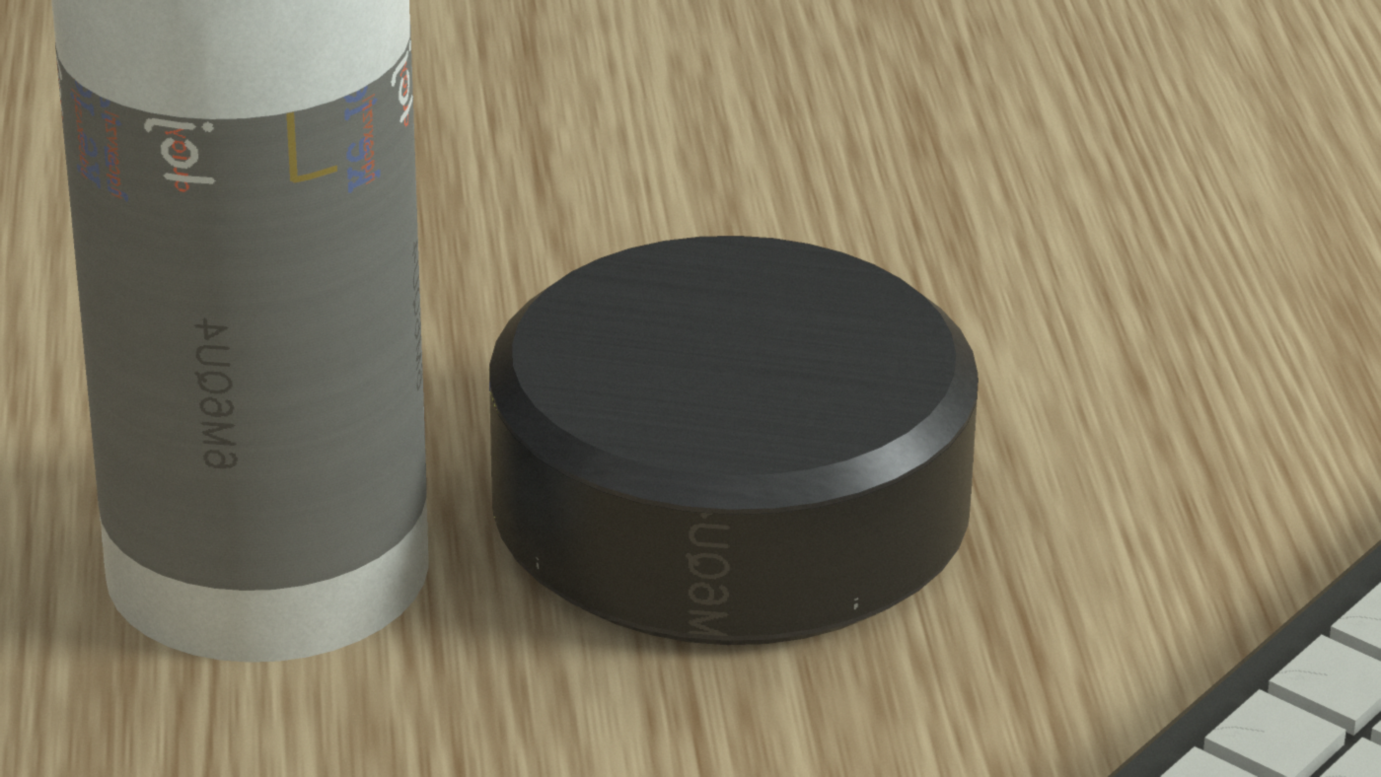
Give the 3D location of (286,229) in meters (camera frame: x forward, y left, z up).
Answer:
(0.584, 0.063, 0.025)

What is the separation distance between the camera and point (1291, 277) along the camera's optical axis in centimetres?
73.6

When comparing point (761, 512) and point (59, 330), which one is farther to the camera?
point (59, 330)

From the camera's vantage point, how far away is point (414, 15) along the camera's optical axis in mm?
825

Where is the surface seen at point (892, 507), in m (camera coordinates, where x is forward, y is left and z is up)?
(0.624, -0.034, -0.020)

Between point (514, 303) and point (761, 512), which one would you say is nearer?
point (761, 512)

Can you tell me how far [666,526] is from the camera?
617 millimetres

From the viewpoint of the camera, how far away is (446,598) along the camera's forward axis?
0.644m

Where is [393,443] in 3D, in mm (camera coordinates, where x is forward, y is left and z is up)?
(620, 49, -9)

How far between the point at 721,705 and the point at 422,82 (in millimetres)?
224

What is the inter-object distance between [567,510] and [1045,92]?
21.4cm

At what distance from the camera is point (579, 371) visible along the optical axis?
640 mm

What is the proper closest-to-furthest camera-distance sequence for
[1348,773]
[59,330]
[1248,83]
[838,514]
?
[1348,773] → [838,514] → [59,330] → [1248,83]

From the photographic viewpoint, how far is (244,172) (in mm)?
576

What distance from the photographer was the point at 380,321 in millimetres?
605

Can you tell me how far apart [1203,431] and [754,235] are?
10.7 cm

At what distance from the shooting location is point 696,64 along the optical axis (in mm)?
807

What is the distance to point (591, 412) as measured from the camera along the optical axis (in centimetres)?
63.0

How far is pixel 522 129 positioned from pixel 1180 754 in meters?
0.251

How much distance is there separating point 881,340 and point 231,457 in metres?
0.118

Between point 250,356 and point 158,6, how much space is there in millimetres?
63

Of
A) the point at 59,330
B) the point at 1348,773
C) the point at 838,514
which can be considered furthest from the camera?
the point at 59,330
